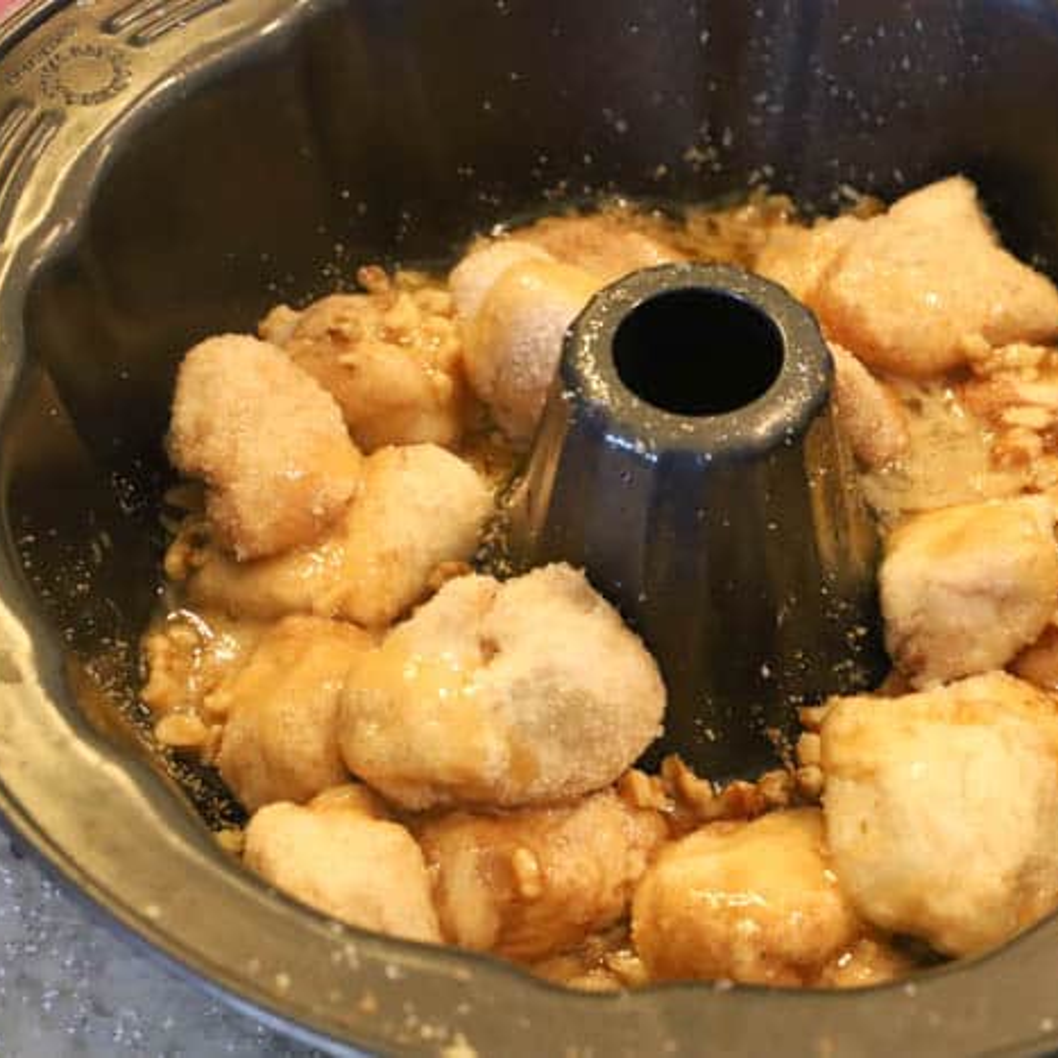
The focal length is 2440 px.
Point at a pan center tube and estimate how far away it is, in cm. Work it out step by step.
Pixel: (710, 506)
Edge pixels: (646, 270), (782, 760)
Apparent size = sqrt((782 - 646)**2 + (760 - 270)**2) = 509 px
Actual size ~ 8.2 cm
Depth = focal length * actual size / apparent size = 2440 * 8.2 / 509 = 39.3 cm
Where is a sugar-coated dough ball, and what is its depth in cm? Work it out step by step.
Pixel: (501, 696)
Edge pixels: (340, 730), (653, 664)
Apparent size = sqrt((653 - 340)**2 + (730 - 664)**2) = 320 px
Actual size ~ 4.9 cm
Depth = focal length * actual size / apparent size = 2440 * 4.9 / 320 = 37.4 cm
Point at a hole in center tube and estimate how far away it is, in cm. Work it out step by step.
Pixel: (696, 352)
Edge pixels: (612, 347), (780, 356)
Apparent size = sqrt((780 - 612)**2 + (356 - 347)**2) = 168 px
Actual size ~ 2.8 cm
Depth = focal length * actual size / apparent size = 2440 * 2.8 / 168 = 40.7 cm
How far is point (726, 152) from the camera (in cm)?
49.3
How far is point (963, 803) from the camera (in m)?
0.367
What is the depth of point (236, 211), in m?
0.445
